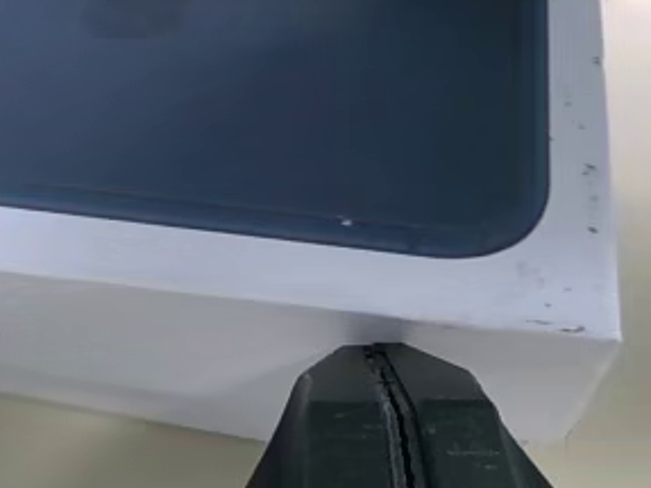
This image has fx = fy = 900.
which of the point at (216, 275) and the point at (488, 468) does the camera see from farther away The point at (216, 275)
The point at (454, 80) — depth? 11.0 centimeters
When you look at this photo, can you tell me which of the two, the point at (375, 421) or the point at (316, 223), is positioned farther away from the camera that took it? The point at (316, 223)
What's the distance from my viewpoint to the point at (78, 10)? 11.6 centimeters
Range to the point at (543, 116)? 10.8 centimeters
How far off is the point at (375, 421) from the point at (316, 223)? 2.8 centimeters
